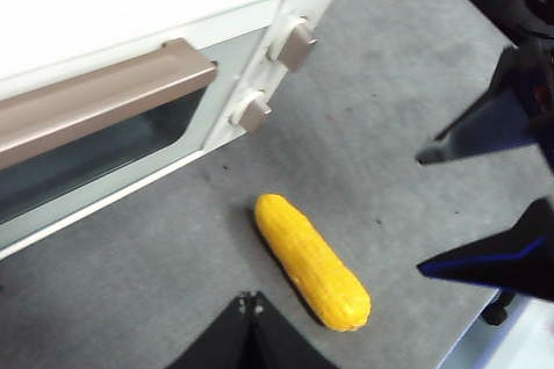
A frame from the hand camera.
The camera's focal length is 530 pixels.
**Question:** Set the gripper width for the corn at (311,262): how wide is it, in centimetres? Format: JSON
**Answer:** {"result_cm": 4.4}

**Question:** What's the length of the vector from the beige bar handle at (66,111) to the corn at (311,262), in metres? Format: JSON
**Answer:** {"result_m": 0.261}

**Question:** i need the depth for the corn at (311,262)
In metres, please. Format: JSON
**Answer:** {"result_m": 0.427}

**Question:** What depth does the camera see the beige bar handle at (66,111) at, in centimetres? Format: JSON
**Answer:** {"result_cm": 21.3}

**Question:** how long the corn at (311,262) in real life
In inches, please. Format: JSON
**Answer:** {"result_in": 5.4}

